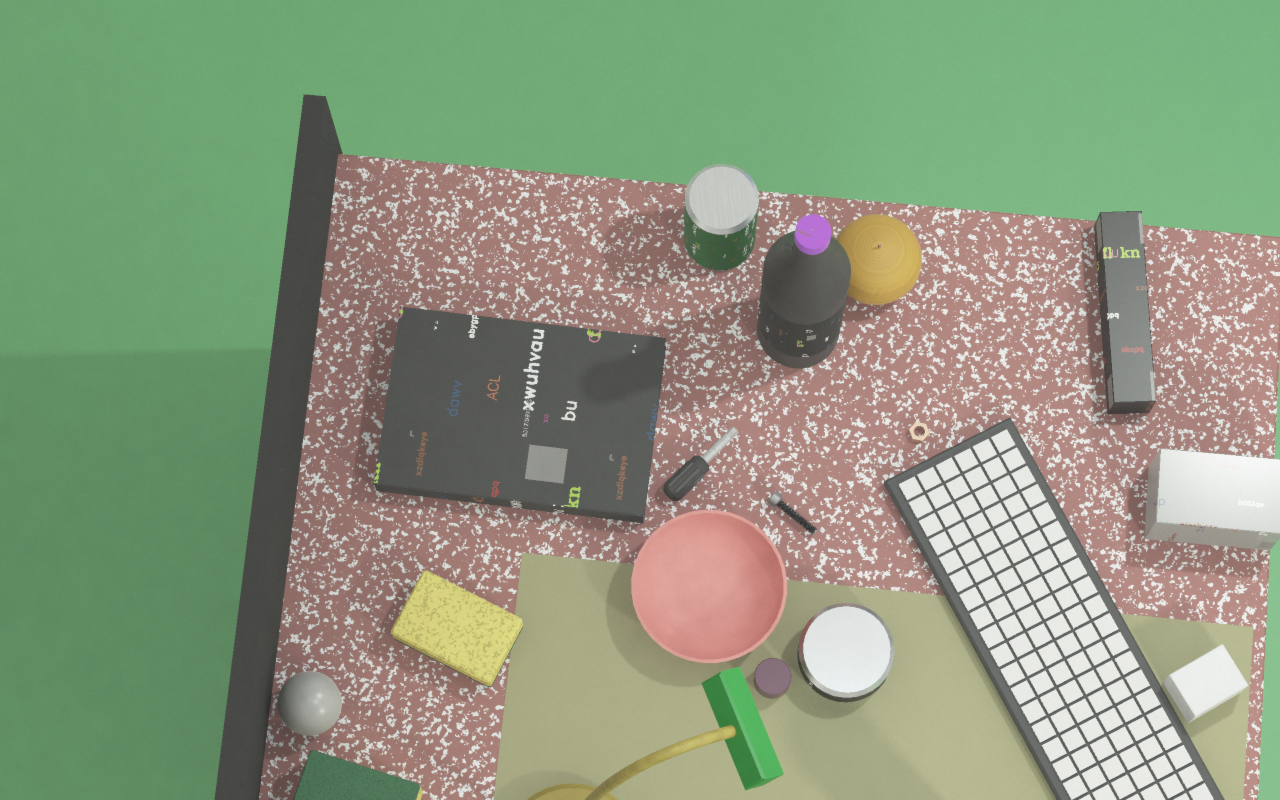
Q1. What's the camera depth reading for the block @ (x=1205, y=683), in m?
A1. Close to 2.88 meters.

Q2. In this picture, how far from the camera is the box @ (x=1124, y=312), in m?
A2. It's roughly 2.96 meters from the lens.

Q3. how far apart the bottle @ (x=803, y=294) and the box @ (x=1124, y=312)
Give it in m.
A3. ~0.34 meters

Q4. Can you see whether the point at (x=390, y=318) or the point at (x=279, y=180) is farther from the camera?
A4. The point at (x=279, y=180) sits farther back.

